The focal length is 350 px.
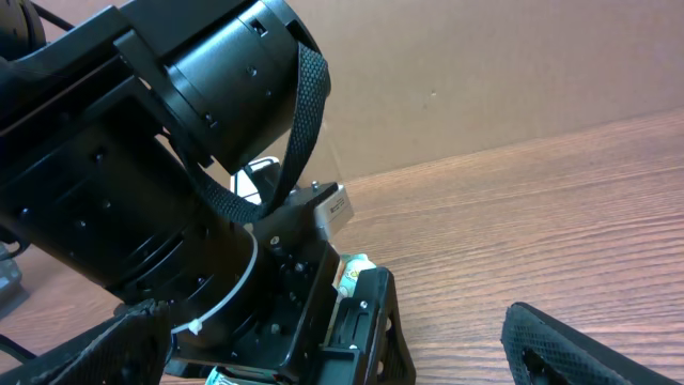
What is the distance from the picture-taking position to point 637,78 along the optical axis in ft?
1.65

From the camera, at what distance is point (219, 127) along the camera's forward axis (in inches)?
4.83

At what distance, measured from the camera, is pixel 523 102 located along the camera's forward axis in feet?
1.79

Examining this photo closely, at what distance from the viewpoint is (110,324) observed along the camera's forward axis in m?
0.07

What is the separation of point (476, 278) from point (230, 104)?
0.31 meters

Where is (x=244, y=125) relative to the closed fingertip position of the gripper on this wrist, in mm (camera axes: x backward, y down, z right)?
(-33, -59, -35)

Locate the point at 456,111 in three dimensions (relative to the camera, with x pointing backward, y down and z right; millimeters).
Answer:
(-568, -130, 194)

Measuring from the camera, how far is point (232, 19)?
0.402ft

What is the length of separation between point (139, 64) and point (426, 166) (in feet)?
1.77

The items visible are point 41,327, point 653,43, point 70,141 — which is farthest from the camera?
point 41,327

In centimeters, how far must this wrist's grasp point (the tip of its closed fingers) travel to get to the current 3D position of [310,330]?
7.0

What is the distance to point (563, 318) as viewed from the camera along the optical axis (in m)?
0.28

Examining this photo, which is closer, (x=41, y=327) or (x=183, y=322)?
(x=183, y=322)

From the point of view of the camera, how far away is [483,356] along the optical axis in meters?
0.27

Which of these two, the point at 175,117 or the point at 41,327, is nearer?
the point at 175,117

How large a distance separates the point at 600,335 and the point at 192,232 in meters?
0.29

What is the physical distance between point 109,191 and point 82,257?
25mm

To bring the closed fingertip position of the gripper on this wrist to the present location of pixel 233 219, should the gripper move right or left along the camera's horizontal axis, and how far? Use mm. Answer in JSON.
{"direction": "left", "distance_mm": 44}

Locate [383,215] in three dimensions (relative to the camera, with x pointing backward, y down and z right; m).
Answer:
(-0.506, 0.035, 0.064)

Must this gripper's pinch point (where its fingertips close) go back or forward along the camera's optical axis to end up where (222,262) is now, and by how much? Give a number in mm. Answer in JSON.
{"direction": "forward", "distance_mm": 49}

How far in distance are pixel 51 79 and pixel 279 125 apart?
0.07 metres

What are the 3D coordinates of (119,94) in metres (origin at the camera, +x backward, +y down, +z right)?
(-0.113, -0.032, -0.072)

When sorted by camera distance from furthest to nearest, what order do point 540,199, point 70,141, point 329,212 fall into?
point 540,199 → point 329,212 → point 70,141

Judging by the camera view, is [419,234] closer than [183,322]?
No

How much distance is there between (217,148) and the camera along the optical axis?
12.5 cm

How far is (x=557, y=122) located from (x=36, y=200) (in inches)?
25.15

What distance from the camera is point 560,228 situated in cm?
36.9
